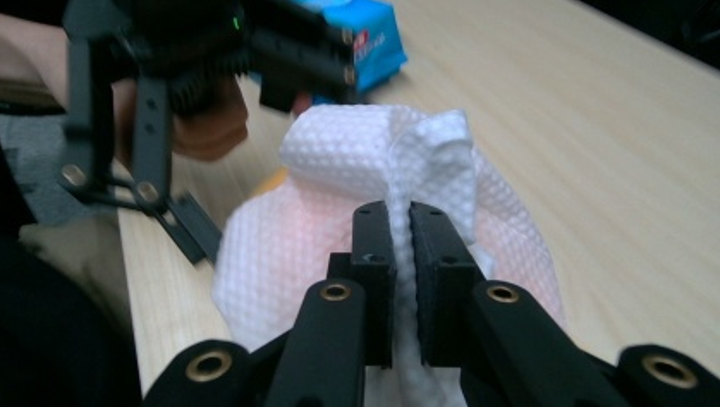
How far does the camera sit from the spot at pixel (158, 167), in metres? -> about 0.139 metres
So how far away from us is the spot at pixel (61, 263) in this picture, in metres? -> about 0.315 metres
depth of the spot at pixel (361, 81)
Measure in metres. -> about 0.336 metres
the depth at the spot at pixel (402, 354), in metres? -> about 0.087 metres
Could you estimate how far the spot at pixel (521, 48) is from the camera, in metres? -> about 0.430 metres
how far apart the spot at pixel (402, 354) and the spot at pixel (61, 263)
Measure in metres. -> about 0.349 metres
